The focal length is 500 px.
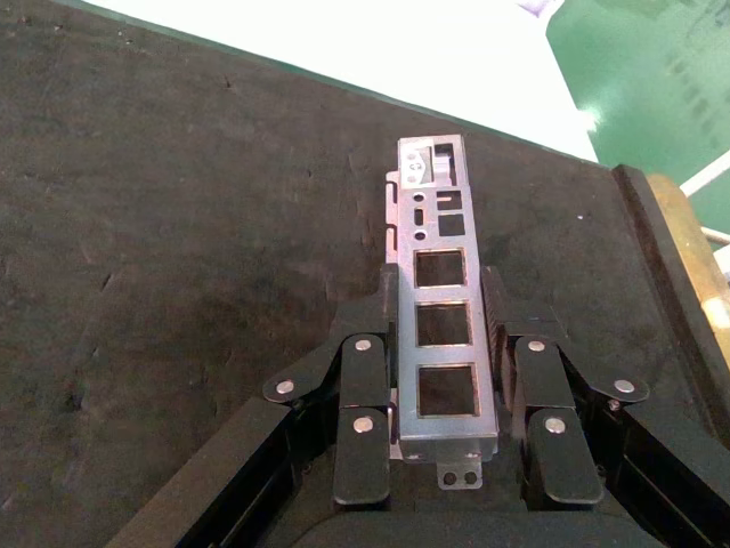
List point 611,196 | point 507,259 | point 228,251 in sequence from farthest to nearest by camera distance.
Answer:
point 611,196 > point 507,259 > point 228,251

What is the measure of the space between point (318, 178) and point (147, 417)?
0.384ft

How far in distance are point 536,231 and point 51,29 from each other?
23.3cm

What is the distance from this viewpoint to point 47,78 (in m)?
0.19

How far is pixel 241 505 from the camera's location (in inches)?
3.61

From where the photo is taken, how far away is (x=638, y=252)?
0.952 feet

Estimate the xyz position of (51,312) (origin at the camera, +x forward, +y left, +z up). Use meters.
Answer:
(0.155, 0.092, -0.011)

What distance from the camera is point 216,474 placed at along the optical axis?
0.292ft

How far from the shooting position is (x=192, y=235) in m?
0.18

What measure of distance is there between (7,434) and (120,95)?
5.03 inches

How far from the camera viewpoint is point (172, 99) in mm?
209

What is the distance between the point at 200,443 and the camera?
0.15 metres

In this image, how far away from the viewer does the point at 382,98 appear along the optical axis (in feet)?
0.86

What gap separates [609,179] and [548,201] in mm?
73

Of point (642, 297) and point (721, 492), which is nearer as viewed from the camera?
point (721, 492)

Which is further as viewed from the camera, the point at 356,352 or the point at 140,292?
the point at 140,292

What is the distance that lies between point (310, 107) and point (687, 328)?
0.24 m

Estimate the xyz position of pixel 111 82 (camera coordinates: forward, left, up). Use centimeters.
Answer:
(20.2, 9.8, 7.4)

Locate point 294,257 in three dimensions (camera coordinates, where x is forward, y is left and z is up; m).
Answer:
(0.196, 0.027, 0.006)

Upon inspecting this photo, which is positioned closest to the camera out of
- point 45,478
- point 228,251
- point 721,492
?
point 721,492

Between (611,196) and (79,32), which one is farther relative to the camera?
(611,196)

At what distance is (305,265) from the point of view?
197 millimetres
